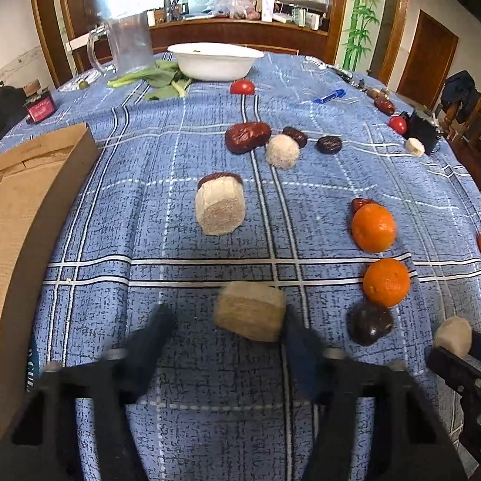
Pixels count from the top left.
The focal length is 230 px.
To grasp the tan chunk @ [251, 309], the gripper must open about 0.03m.
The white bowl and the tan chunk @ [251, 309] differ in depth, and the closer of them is the tan chunk.
